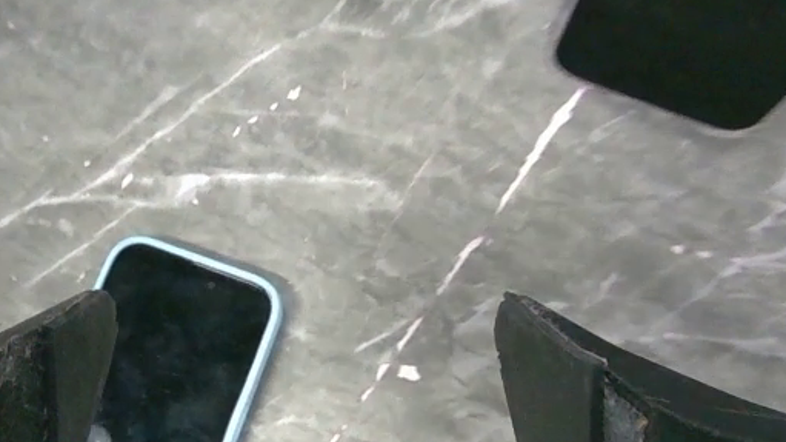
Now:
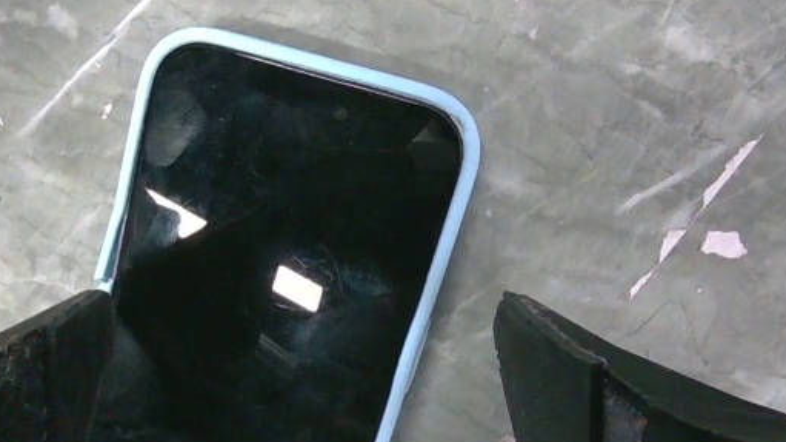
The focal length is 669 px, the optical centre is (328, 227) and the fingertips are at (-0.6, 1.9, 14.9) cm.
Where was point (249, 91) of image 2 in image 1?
[165, 271]
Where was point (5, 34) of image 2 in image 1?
[30, 230]
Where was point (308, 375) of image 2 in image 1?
[175, 435]
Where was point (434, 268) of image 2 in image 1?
[251, 376]
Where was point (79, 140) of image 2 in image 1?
[60, 293]
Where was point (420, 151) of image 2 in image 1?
[250, 308]
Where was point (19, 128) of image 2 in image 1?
[24, 283]
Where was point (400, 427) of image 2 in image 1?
out of view
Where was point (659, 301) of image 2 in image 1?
[377, 403]
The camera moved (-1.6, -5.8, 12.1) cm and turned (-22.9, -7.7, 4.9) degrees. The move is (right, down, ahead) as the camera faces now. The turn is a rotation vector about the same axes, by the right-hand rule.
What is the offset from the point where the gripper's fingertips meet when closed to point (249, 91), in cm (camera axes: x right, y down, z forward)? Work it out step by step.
Match in image 1: (165, 271)
Lens distortion: small
Without the rotation = (165, 271) rotated by (22.9, 7.7, -4.9) degrees = (246, 8)
Shift in y = 8 - 91 = -83 px
Pixels from centre = 8 - 227 = -219 px
Depth = (focal length * move down - pixels from centre * move ahead) / shift = (669 * (-5.8) - (-219) * 12.1) / (-83) = (-3880.2 - (-2649.9)) / (-83) = -1230.3 / (-83) = 14.8 cm
Right of the camera = (x - centre x) * depth / focal length = (249 - 328) * 14.8 / 669 = -1.7 cm
Down from the camera = (y - centre y) * depth / focal length = (91 - 227) * 14.8 / 669 = -3.0 cm
Offset = (right, down, depth) - fingertips = (-1.7, -3.0, 14.8) - (-0.6, 1.9, 14.9) = (-1.1, -4.9, -0.1) cm
Between the fingers? no
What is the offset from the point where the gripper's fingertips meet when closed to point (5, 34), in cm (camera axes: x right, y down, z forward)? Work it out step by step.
Match in image 1: (30, 230)
Lens distortion: small
Without the rotation = (30, 230) rotated by (22.9, 7.7, -4.9) degrees = (105, -21)
Shift in x = 105 - 5 = 100 px
Pixels from centre = 105 - 328 = -223 px
Depth = (focal length * move right - pixels from centre * move ahead) / shift = (669 * (-1.6) - (-223) * 12.1) / 100 = (-1070.4 - (-2698.3)) / 100 = 1627.9 / 100 = 16.3 cm
Right of the camera = (x - centre x) * depth / focal length = (5 - 328) * 16.3 / 669 = -7.9 cm
Down from the camera = (y - centre y) * depth / focal length = (34 - 227) * 16.3 / 669 = -4.7 cm
Offset = (right, down, depth) - fingertips = (-7.9, -4.7, 16.3) - (-0.6, 1.9, 14.9) = (-7.3, -6.6, 1.4) cm
Between the fingers? no
